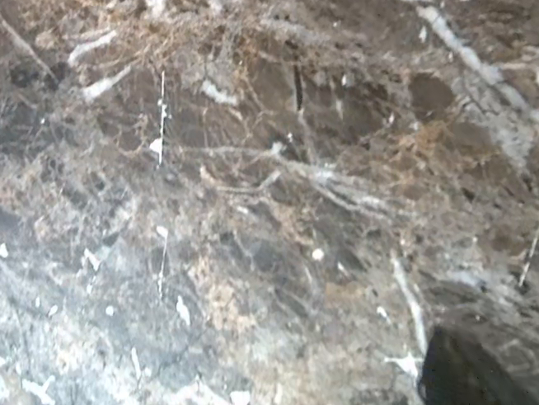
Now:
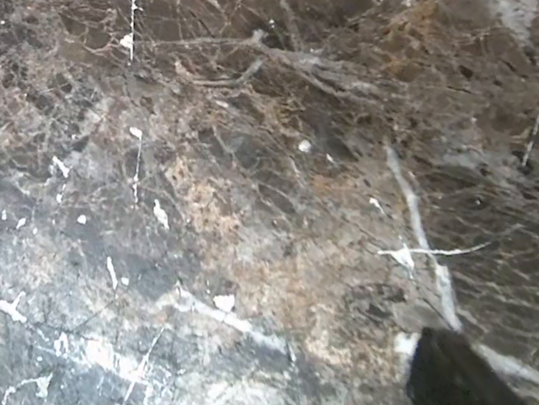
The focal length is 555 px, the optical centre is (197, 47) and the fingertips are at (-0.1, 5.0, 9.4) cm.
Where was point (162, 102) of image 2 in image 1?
[187, 205]
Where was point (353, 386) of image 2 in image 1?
out of view
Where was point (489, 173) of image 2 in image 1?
[489, 291]
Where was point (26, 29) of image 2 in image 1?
[64, 128]
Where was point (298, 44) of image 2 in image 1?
[314, 159]
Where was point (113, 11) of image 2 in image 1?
[144, 117]
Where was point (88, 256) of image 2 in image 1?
[114, 346]
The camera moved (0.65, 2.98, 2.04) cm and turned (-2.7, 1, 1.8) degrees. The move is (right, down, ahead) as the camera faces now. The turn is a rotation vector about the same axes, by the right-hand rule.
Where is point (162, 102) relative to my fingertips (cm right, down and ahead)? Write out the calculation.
Same point in image 1: (187, 205)
Lens distortion: small, but non-square pixels can throw off triangulation
Depth ≈ 20.3 cm
Right of the camera = (x - centre x) × depth / focal length = (162 - 197) × 20.3 / 555 = -1.3 cm
Down from the camera = (y - centre y) × depth / focal length = (102 - 47) × 20.3 / 555 = 2.0 cm
From the fingertips = (right, down, depth) - fingertips = (-1.3, 2.0, 20.3) - (-0.1, 5.0, 9.4) = (-1.2, -3.0, 10.9) cm
Would closing now pinch that exact spot? no
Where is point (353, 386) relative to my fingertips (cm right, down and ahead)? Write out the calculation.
Same point in image 1: out of view, so can't triangulate
Depth ≈ 18.4 cm
Right of the camera ≈ 5.2 cm
Down from the camera ≈ 10.5 cm
From the fingertips = (right, down, depth) - fingertips = (5.2, 10.5, 18.4) - (-0.1, 5.0, 9.4) = (5.3, 5.5, 9.0) cm
Would closing now pinch that exact spot? no
